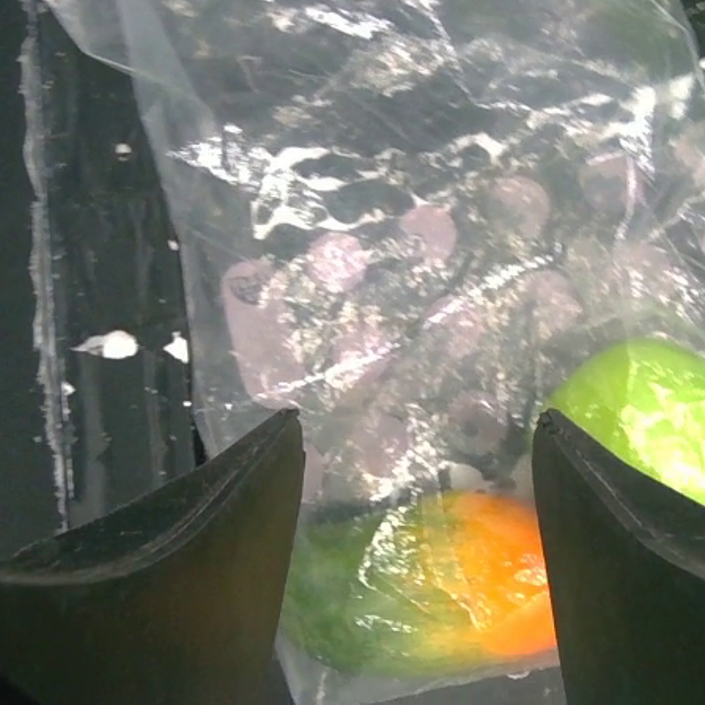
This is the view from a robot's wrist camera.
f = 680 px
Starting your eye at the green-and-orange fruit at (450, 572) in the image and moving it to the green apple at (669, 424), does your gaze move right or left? right
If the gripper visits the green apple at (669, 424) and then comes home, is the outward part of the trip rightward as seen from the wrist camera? yes
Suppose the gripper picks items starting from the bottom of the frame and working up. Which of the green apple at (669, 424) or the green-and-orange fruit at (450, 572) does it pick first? the green-and-orange fruit
